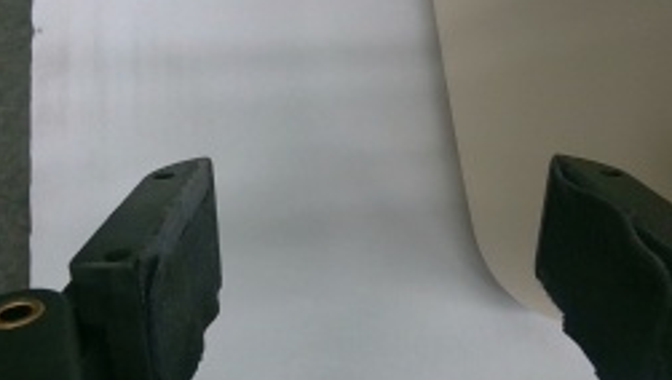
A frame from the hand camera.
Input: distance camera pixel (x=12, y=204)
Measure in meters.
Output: 0.811
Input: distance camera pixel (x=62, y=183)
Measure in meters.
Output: 0.176
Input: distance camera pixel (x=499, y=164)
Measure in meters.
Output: 0.187
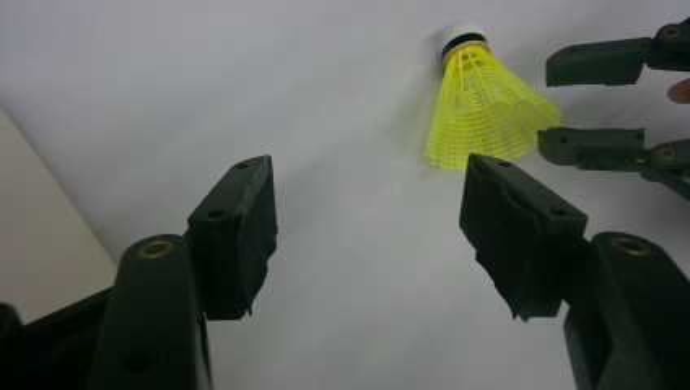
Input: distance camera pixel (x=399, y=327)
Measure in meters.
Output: 0.194
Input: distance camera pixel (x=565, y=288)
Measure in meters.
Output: 0.076
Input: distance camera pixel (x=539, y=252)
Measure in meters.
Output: 0.075
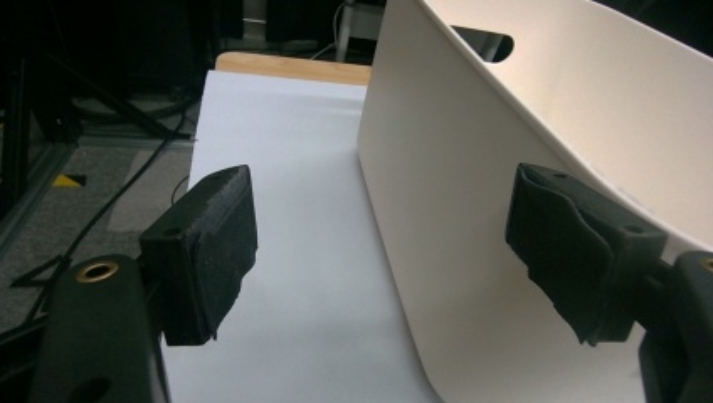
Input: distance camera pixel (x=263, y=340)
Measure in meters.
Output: 0.195
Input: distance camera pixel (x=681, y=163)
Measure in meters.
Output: 0.228
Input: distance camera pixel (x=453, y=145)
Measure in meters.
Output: 0.158
